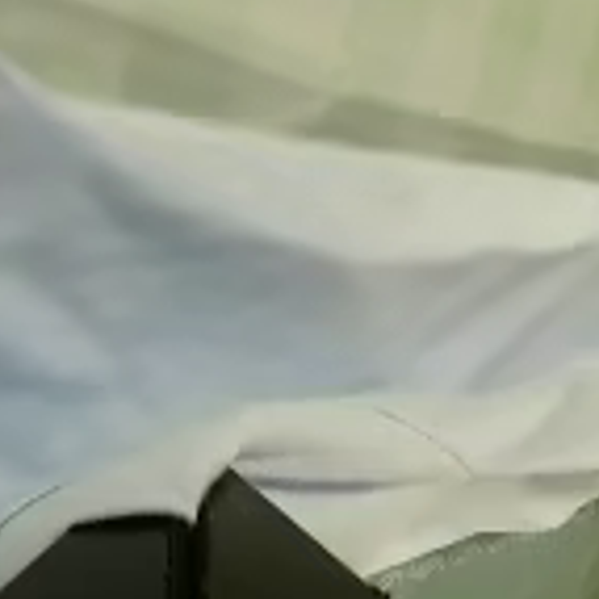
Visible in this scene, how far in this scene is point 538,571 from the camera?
1.814 feet

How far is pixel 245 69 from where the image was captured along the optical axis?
0.278 m

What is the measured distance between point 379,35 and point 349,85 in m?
0.018

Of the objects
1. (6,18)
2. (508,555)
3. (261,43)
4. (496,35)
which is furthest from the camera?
(508,555)

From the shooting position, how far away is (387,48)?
0.322 meters

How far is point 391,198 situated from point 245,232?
0.072 m

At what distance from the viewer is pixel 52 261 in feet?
0.800

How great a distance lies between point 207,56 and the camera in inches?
10.49

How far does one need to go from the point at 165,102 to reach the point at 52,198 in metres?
0.042

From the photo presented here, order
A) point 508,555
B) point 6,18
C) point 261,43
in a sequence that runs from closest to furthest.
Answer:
point 6,18 < point 261,43 < point 508,555

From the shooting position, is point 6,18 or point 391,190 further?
point 391,190

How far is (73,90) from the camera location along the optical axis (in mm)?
237

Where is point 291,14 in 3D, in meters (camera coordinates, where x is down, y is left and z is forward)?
(-0.080, 0.002, 0.286)

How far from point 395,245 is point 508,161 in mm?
79

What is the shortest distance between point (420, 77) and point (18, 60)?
15.6 centimetres

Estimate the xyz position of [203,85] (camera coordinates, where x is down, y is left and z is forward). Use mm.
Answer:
(-57, 26, 268)

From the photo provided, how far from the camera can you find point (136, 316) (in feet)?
0.883

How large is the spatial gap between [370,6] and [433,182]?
7.3cm

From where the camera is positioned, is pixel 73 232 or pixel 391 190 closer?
pixel 73 232

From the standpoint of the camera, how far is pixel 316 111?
30.6cm

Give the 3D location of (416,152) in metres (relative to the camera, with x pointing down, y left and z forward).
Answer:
(-0.050, -0.040, 0.350)

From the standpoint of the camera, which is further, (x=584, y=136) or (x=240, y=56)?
(x=584, y=136)

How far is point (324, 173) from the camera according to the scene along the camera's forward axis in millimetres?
312
